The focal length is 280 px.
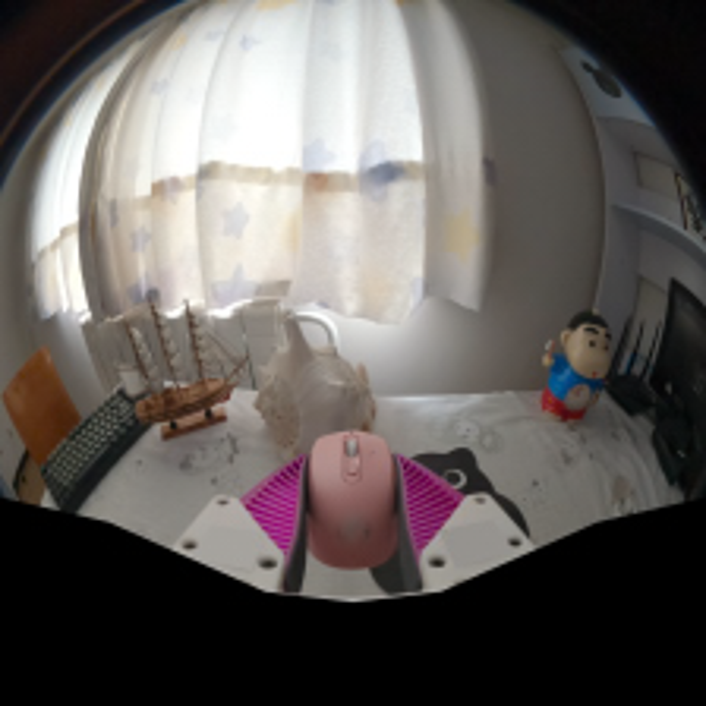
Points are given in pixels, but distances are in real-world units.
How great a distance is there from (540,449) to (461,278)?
0.403 m

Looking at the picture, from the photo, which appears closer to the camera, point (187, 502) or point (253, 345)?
point (187, 502)

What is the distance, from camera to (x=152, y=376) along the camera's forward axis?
1.071 feet

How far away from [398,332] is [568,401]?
1.456 ft

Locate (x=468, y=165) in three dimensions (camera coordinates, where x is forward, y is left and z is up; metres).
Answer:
(0.452, -0.247, 0.401)

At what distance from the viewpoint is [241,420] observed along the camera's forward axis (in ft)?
1.466

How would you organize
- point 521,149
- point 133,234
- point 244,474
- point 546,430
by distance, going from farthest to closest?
1. point 133,234
2. point 521,149
3. point 546,430
4. point 244,474

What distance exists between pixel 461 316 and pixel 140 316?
2.930ft

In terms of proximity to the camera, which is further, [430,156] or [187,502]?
[430,156]

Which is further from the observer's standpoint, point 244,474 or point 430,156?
point 430,156

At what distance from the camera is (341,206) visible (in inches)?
19.55

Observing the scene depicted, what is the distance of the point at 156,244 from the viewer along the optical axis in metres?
0.521

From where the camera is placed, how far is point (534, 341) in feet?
2.243

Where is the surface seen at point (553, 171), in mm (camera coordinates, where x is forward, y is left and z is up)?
(457, -543, 489)

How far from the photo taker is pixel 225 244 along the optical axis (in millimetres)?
539

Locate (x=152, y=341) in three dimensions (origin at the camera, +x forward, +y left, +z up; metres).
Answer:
(0.648, 0.586, 0.029)

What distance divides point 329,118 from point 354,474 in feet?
1.956

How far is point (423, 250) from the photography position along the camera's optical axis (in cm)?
53.7

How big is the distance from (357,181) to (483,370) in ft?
1.955

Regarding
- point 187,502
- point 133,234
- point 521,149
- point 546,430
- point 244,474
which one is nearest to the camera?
point 187,502

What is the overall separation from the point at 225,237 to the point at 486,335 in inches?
27.46

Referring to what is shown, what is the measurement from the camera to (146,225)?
570 mm

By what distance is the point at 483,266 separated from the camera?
0.536 metres
